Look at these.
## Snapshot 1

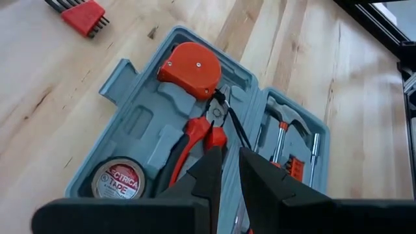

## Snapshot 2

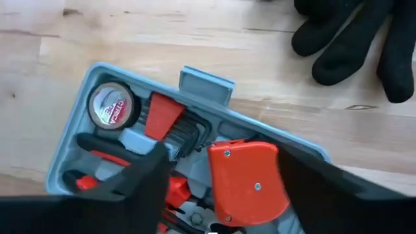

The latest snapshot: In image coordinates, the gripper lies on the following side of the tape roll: right.
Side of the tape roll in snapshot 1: left.
